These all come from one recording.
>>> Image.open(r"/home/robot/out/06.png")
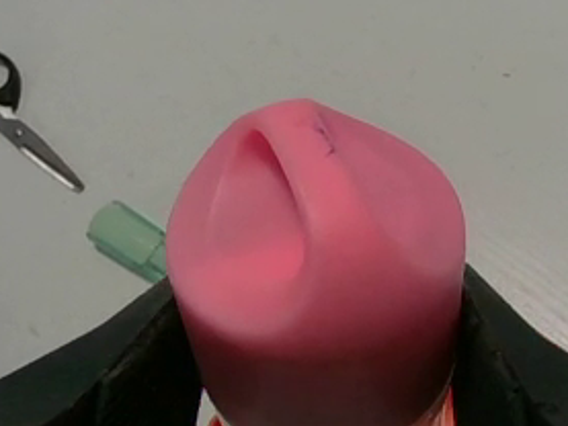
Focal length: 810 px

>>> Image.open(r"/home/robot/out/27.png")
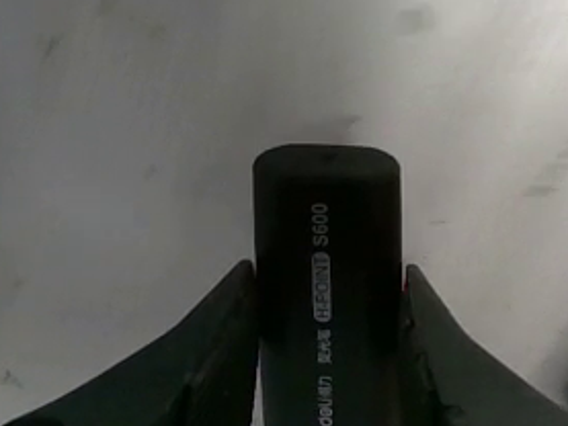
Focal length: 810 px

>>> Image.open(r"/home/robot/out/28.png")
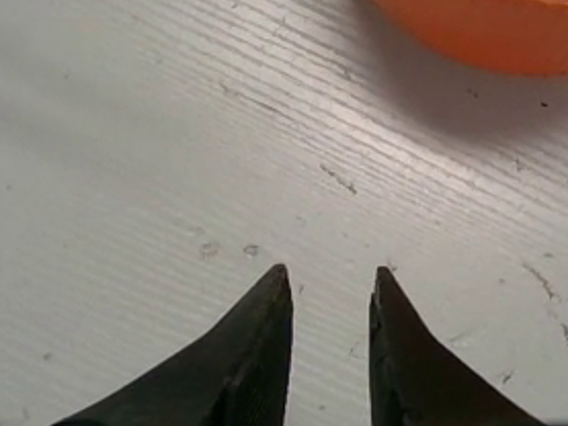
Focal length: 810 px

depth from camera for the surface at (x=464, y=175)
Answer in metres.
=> 0.286
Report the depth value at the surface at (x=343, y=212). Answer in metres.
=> 0.289
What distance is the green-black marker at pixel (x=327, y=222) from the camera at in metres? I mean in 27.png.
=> 0.128
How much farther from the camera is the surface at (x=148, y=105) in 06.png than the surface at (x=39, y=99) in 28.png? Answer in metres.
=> 0.199
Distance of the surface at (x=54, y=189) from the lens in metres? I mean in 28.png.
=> 0.302
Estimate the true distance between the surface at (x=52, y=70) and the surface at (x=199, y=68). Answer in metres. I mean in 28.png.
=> 0.055
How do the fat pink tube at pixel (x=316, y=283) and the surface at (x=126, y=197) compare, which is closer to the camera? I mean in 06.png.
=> fat pink tube at pixel (x=316, y=283)
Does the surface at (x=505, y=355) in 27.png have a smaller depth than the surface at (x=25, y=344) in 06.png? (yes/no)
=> yes
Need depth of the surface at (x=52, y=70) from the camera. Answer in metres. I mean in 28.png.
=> 0.307
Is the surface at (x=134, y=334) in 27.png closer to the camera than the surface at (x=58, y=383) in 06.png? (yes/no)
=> no
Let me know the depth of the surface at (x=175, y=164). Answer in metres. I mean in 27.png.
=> 0.161
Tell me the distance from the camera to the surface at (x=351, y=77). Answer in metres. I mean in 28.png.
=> 0.294
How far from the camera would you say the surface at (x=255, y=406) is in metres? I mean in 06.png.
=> 0.117
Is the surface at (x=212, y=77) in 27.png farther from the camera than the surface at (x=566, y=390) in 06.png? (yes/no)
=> yes
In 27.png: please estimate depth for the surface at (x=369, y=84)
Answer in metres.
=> 0.149
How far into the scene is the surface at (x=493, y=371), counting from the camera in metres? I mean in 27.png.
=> 0.094
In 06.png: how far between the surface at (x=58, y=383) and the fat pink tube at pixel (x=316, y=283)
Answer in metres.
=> 0.033
